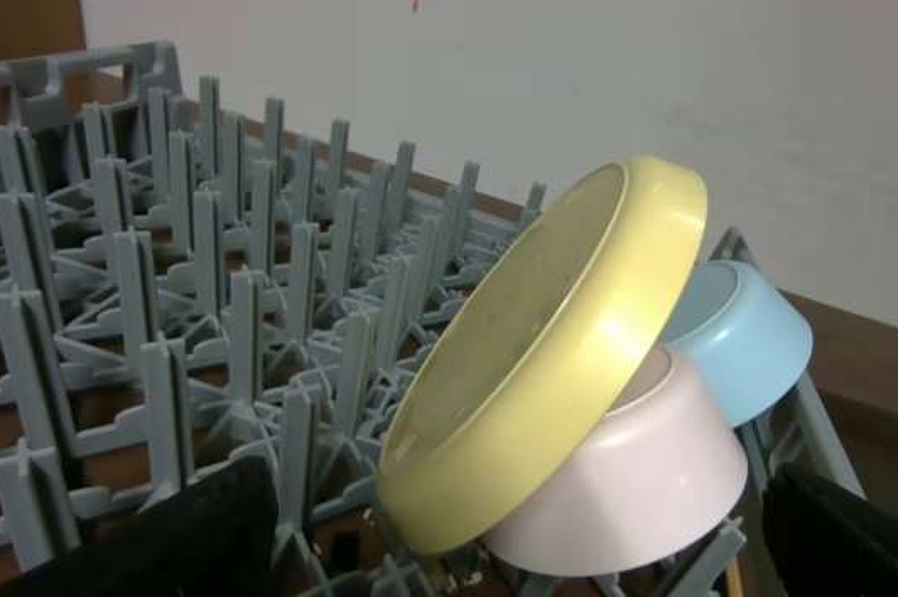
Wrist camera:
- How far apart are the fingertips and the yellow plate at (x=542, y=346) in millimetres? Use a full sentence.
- The distance separating the yellow plate from the fingertips is 57 millimetres.
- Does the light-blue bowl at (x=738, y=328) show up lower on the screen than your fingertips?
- No.
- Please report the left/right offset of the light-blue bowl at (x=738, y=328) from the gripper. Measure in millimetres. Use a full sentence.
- To be in line with the light-blue bowl at (x=738, y=328), the fingertips should slide 107 millimetres right.
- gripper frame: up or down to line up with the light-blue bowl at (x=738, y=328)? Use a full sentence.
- In the tool frame, pointing straight at the light-blue bowl at (x=738, y=328) requires the gripper to move down.
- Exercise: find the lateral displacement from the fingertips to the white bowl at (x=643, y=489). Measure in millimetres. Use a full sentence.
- Lining my fingers up with the white bowl at (x=643, y=489) takes a sideways move of 42 millimetres right.
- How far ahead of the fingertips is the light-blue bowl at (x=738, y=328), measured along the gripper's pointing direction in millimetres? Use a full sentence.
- The approach depth from the fingertips to the light-blue bowl at (x=738, y=328) is about 164 millimetres.
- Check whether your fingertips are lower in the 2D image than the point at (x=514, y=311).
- Yes.
